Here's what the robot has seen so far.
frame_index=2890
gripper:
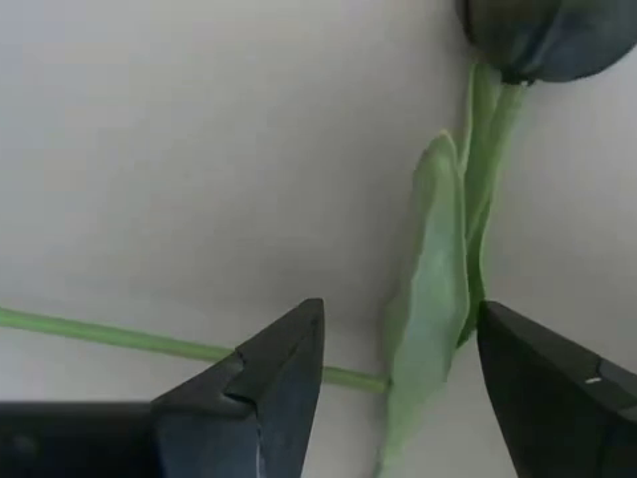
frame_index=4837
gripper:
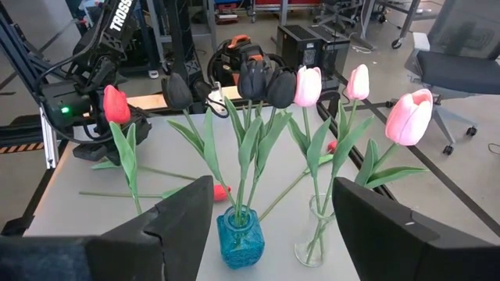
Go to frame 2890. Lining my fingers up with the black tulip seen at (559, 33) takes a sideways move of 1 inch right.
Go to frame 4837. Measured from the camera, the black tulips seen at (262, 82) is 11 inches away.
